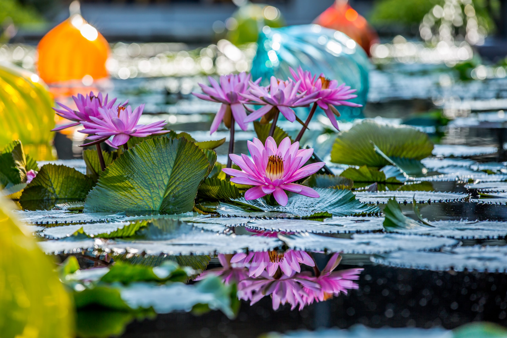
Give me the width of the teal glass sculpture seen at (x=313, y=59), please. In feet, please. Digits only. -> 1.2
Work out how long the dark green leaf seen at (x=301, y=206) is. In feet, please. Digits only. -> 0.9
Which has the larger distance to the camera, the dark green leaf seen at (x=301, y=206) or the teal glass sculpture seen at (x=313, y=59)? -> teal glass sculpture
